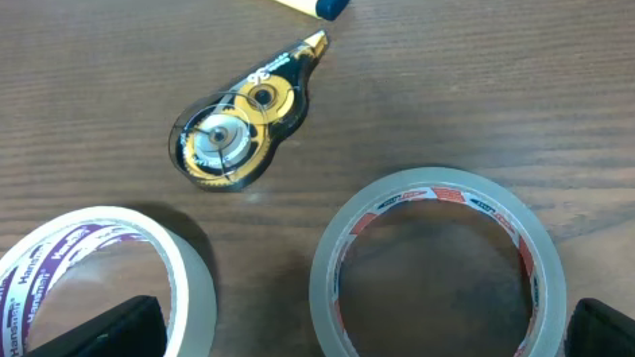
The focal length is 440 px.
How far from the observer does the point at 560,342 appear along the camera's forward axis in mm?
142

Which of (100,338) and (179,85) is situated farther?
(179,85)

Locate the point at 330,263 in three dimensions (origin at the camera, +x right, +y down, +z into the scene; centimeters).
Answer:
(0.6, 3.3, 17.3)

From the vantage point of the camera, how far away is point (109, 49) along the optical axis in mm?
267

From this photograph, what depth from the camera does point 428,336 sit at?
16.3 cm

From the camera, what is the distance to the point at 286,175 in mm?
206

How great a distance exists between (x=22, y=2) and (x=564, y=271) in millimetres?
357

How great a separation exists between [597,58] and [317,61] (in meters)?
0.139

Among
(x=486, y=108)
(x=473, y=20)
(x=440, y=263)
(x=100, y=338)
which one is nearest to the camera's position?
(x=100, y=338)

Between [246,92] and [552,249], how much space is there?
0.499 feet

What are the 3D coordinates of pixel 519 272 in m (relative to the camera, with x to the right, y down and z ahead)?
(0.079, 0.037, 0.165)

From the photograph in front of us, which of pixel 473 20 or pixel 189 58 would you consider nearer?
pixel 473 20

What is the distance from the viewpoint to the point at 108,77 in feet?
0.843

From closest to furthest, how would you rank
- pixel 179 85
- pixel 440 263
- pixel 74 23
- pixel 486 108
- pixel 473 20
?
pixel 440 263, pixel 486 108, pixel 473 20, pixel 179 85, pixel 74 23

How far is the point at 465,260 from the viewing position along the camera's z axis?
171 millimetres

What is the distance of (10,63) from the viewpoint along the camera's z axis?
279 mm

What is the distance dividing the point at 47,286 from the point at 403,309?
15.5 cm

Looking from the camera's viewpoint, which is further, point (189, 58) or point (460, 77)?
point (189, 58)

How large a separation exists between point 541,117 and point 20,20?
0.318m

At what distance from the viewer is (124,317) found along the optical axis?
87 mm

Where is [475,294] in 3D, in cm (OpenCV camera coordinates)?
(6.1, 4.5, 16.6)

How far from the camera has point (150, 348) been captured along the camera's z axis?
0.314 feet

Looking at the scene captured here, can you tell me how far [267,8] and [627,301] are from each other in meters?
0.229
